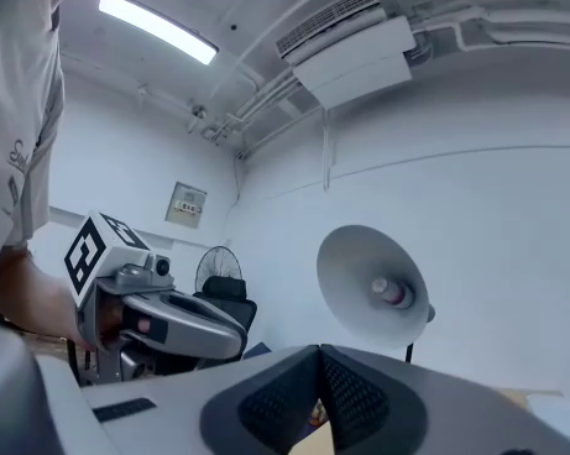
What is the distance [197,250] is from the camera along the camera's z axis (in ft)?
8.422

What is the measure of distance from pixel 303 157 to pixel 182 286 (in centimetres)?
221.3

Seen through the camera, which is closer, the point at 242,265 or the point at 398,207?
the point at 398,207

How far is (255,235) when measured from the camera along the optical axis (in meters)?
2.256

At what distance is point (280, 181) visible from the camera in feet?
7.307

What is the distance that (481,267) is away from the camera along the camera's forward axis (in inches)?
24.83

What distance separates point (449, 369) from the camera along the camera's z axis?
56.5 centimetres

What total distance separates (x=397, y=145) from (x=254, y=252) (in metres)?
1.783

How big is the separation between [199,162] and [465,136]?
9.861ft

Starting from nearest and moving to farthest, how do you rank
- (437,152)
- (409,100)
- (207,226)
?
(437,152)
(409,100)
(207,226)

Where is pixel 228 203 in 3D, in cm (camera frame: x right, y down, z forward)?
(-86.8, -37.3, 290.5)

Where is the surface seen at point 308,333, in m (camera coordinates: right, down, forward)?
(0.161, 0.822, 1.309)

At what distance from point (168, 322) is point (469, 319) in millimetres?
1188

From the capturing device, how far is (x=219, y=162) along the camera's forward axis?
2.853 metres

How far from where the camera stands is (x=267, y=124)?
255.9 cm

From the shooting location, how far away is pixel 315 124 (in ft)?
6.900

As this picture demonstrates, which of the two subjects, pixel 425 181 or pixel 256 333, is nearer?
pixel 425 181
